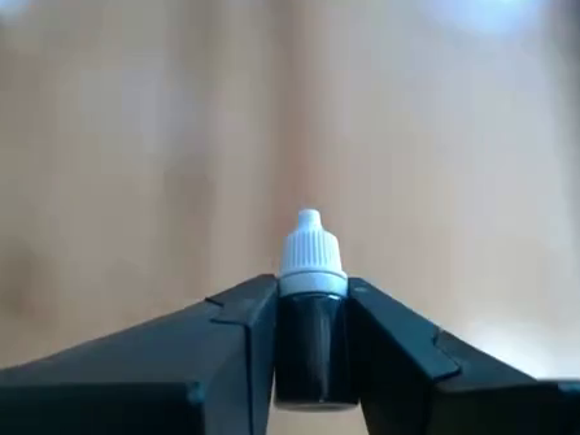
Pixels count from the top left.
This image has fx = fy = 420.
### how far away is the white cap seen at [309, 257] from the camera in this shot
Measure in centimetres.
Around 9.7 centimetres.

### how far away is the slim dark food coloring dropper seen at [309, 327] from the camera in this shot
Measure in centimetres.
Around 9.0 centimetres.

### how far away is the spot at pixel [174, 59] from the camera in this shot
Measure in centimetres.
Around 22.9 centimetres.

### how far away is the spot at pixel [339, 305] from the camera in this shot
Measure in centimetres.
Around 9.4 centimetres.

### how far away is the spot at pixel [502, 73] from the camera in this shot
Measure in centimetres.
Around 35.6 centimetres.

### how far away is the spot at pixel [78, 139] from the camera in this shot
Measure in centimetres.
Around 19.8 centimetres.

